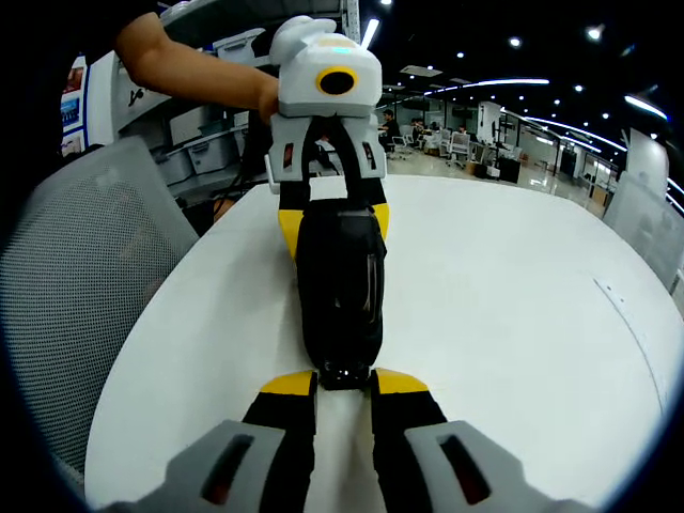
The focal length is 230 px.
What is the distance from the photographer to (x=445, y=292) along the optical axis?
0.611 ft

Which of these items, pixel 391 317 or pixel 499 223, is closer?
pixel 391 317

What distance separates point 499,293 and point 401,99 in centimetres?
634.2

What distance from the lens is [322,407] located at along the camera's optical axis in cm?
11.1

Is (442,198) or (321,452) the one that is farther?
(442,198)

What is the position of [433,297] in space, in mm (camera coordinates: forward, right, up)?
(181, 74, -29)

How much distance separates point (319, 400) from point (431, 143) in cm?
571.5

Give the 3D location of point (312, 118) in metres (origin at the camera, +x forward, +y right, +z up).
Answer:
(0.157, -0.028, 0.120)

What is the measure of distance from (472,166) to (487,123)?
195.8 cm

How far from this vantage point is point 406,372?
0.419 ft

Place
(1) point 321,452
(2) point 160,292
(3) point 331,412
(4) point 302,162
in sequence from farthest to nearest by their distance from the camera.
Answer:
(2) point 160,292 > (4) point 302,162 > (3) point 331,412 > (1) point 321,452

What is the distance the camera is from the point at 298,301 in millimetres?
183

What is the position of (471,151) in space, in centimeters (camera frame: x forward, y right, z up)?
(393.1, 271.7, 245.0)

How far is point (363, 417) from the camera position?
4.14 inches

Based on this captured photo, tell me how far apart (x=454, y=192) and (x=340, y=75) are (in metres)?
0.388

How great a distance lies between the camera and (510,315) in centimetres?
15.6

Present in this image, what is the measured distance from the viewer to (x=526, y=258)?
8.83 inches

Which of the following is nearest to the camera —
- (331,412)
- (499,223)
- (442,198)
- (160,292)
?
(331,412)

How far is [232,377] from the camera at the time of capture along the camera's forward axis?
123 millimetres

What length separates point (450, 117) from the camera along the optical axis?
14.944ft

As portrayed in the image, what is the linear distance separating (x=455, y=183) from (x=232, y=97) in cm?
49.8

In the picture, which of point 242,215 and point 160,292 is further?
point 242,215

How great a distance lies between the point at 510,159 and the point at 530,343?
16.154ft

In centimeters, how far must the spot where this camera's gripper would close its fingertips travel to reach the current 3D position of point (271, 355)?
5.7

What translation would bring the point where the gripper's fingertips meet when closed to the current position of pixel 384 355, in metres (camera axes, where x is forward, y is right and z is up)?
(0.014, 0.021, 0.001)

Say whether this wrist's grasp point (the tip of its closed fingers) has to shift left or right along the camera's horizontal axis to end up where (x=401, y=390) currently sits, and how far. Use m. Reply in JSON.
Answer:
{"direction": "right", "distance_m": 0.019}

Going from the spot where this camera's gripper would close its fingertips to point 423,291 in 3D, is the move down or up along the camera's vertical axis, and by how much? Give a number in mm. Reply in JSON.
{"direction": "up", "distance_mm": 38}
